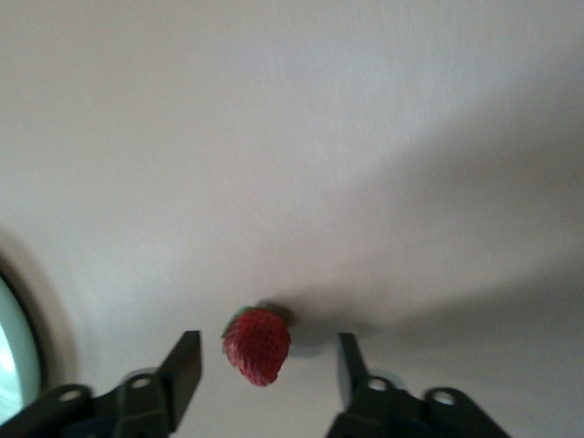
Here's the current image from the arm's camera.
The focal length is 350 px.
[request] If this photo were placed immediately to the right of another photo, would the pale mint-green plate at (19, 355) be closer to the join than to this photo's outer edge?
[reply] Yes
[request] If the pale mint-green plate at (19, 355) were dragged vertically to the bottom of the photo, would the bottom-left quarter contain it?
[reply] Yes
